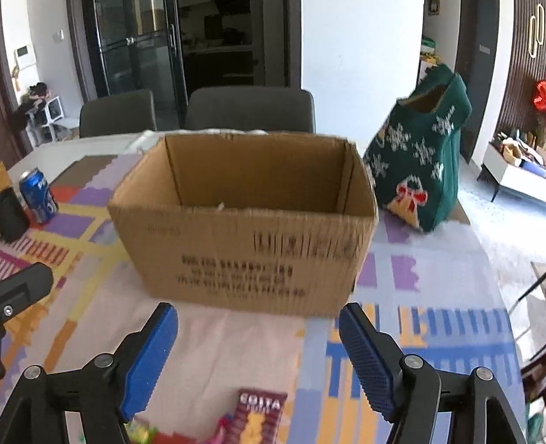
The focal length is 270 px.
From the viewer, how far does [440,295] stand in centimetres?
30.1

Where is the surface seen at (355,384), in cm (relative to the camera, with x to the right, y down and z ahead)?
(8.5, 16.1, 22.7)

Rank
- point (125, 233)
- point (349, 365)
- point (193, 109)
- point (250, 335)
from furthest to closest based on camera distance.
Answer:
point (193, 109)
point (250, 335)
point (349, 365)
point (125, 233)

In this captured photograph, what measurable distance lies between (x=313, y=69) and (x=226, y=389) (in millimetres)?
1352

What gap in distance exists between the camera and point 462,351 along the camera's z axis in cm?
23.8

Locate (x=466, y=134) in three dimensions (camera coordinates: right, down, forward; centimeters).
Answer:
(217.9, -99.6, 236.2)

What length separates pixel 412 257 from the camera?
0.353 metres

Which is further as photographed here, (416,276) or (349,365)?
(416,276)

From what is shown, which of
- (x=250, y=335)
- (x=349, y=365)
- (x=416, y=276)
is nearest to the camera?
(x=349, y=365)

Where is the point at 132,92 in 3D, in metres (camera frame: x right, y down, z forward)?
(-0.493, -0.468, 0.793)

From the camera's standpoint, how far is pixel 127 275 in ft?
1.077

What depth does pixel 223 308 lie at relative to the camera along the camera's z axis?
29.4 centimetres

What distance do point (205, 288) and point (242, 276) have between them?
5.1cm

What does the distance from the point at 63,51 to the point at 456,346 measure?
239.0cm

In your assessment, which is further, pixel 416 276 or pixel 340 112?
pixel 340 112

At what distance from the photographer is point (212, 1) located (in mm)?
2575

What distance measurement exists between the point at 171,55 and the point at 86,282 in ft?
4.947

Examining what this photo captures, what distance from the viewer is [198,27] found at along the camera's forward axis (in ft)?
9.379

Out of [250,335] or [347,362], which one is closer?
[347,362]

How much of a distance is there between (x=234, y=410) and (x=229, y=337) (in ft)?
0.266

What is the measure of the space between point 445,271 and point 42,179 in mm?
718

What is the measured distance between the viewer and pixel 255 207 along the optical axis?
1.211ft

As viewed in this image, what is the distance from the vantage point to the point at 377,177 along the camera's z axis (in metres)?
0.393
